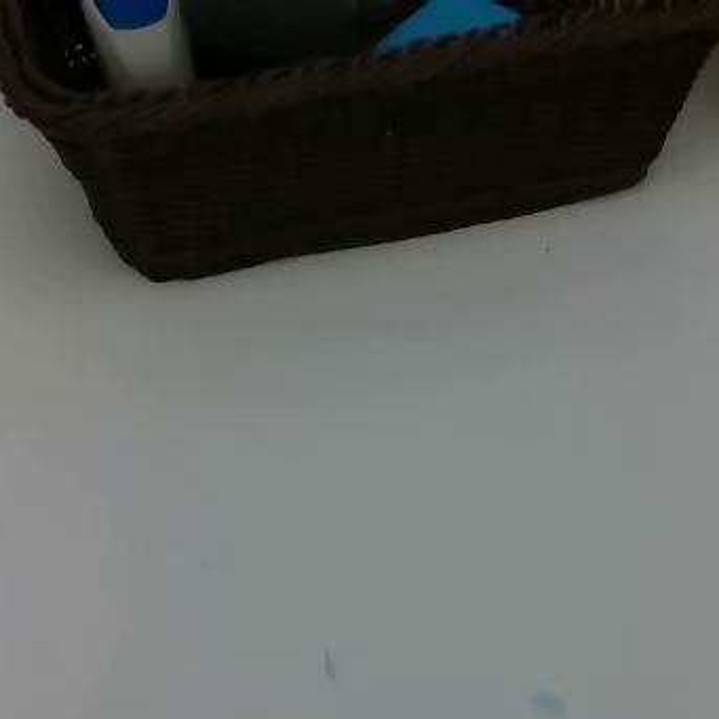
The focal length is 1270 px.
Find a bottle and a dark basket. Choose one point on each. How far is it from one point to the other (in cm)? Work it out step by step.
Bottle: at (154, 51), depth ≈ 49.0 cm
Dark basket: at (441, 135), depth ≈ 48.7 cm
Difference across the image ≈ 11.4 cm
Depth difference = 49.0 - 48.7 = 0.3 cm
Distance = √(difference across the image² + depth difference²) = √(11.4² + 0.3²) = 11.4 cm
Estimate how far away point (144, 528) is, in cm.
44.9
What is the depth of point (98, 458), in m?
0.47
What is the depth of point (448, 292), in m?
0.52
